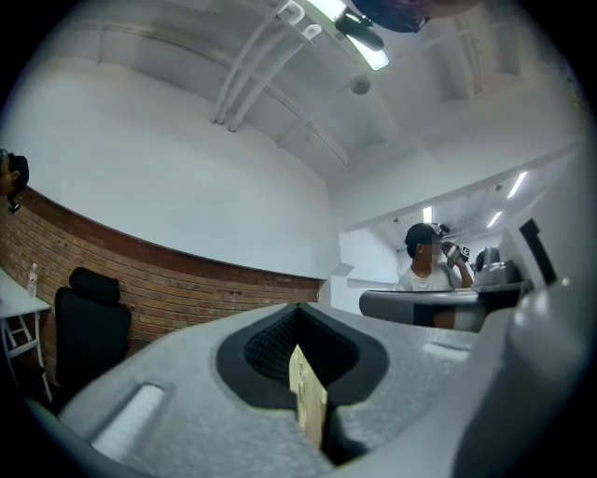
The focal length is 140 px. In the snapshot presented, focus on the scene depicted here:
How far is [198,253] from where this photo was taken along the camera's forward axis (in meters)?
0.882

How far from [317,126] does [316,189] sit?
0.908 m

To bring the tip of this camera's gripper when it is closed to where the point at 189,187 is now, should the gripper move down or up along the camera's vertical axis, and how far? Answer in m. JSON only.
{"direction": "up", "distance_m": 0.447}

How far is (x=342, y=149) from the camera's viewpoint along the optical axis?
1960 millimetres

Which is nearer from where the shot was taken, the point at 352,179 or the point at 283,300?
the point at 283,300

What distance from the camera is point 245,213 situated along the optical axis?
1.216m

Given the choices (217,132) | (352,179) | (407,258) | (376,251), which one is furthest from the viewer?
(407,258)

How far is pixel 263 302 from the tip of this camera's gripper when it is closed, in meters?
1.331

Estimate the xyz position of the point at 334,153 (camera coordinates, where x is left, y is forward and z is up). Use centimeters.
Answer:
(-53.2, 187.9, 125.0)

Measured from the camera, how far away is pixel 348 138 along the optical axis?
1.776 m

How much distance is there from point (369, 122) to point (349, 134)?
339 mm

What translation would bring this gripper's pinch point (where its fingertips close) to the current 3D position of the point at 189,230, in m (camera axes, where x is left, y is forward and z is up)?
(0.790, 0.756, 0.106)

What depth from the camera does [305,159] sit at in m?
2.001

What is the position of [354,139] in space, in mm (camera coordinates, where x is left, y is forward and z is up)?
(-844, 1778, 1470)

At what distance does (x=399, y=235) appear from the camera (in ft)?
15.067

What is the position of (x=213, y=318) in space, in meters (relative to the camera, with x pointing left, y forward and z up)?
(0.674, 0.921, -0.644)

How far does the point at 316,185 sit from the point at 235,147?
4.320 feet

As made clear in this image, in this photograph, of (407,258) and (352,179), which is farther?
(407,258)

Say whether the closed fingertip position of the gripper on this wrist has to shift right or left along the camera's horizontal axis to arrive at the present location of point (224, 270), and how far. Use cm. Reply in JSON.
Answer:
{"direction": "left", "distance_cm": 63.1}

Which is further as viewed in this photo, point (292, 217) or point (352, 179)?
point (352, 179)

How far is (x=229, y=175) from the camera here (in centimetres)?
116.9

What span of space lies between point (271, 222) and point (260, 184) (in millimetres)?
429

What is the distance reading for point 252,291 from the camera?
3.977ft

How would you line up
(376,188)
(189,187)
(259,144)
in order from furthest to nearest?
1. (376,188)
2. (259,144)
3. (189,187)

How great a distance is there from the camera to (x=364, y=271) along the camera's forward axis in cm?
268.1

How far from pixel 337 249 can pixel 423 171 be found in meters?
1.481

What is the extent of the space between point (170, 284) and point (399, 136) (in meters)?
3.100
